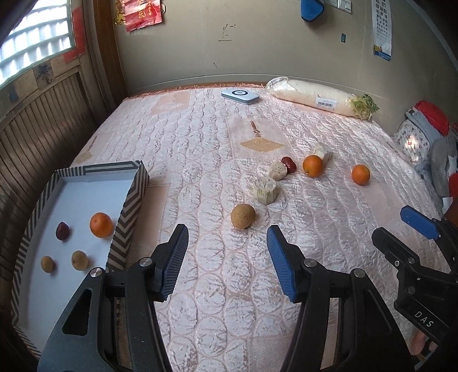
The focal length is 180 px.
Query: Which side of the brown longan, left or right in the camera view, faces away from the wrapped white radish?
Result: left
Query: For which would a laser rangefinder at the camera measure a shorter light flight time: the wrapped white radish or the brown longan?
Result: the brown longan
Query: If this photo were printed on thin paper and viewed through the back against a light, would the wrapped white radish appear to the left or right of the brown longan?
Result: left
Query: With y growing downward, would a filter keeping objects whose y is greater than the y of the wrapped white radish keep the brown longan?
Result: yes
